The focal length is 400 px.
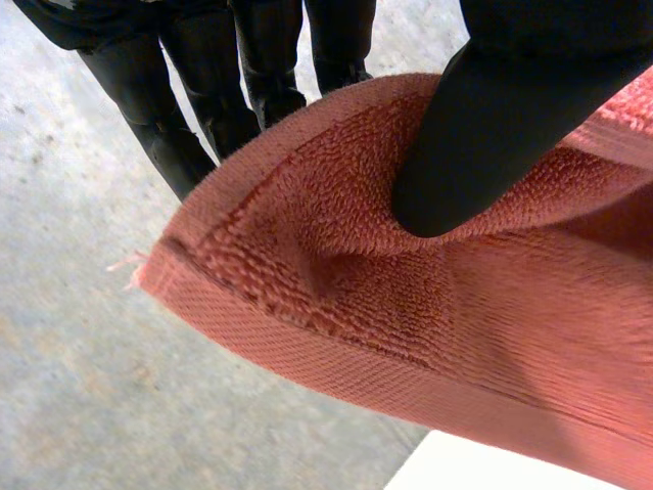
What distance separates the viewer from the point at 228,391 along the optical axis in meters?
0.622

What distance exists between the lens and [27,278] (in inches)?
22.64

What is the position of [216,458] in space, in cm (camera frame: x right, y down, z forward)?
(-16.7, 32.2, 59.8)

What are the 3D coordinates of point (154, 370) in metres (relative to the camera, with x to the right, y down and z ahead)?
(-0.258, 0.189, 0.597)

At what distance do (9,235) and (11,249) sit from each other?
2.0 centimetres

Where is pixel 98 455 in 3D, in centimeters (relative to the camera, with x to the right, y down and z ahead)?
(-32.0, 29.5, 55.4)

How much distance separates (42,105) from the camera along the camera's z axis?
2.061ft

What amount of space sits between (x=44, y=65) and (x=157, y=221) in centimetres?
30.8

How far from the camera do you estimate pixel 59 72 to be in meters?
0.644

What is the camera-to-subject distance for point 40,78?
0.634 m

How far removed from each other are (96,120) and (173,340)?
1.232ft

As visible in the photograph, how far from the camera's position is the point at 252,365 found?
0.643 meters

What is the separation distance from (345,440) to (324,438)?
3.8 cm

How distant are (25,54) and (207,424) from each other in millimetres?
647

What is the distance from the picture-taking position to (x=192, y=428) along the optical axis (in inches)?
23.47

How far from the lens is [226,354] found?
2.078 feet

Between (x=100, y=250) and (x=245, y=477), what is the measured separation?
0.412 m

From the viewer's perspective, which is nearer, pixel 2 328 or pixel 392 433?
pixel 2 328

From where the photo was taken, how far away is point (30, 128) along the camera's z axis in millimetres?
618

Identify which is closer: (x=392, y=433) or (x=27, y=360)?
(x=27, y=360)
